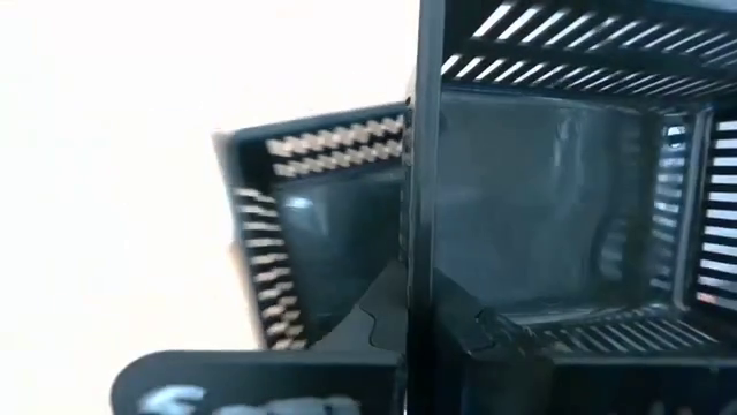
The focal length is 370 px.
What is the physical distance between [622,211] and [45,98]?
0.456 metres

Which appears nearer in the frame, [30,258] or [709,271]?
[709,271]

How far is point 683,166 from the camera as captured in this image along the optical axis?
0.248m

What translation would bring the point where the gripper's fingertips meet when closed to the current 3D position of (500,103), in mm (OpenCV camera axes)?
(62, -79, 98)

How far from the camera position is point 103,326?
0.301 m

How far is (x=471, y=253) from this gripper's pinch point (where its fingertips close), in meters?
0.111

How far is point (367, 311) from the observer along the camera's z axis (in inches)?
2.81

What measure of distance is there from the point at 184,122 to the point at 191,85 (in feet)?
0.115

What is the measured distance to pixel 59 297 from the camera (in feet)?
0.976

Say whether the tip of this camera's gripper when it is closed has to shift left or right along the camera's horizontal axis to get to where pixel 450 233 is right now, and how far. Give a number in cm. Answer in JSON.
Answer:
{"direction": "right", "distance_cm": 3.4}

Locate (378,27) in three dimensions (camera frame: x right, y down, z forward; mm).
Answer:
(9, -188, 377)

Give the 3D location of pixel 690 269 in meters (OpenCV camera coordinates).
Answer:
(0.218, 0.039, 0.251)

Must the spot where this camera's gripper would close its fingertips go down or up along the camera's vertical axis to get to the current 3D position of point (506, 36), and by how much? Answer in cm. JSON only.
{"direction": "up", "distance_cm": 9.3}

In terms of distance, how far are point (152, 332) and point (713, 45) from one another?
40.8cm

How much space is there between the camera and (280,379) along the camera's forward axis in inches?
1.38

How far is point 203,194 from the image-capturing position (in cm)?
32.8

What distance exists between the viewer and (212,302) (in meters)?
0.319

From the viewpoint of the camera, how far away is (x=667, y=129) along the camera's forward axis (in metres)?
0.246

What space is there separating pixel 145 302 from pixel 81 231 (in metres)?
0.079

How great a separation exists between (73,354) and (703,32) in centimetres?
45.0

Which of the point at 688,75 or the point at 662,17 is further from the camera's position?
the point at 688,75

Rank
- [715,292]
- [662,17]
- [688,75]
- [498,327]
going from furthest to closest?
[715,292] → [688,75] → [662,17] → [498,327]

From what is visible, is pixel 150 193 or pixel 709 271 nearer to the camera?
pixel 709 271

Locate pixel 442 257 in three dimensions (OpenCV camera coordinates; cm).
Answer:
(4.0, 2.5, 20.4)

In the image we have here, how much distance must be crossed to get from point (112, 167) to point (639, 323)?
416mm

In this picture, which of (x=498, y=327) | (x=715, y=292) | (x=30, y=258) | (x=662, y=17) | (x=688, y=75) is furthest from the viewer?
(x=30, y=258)

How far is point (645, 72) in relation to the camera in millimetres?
198
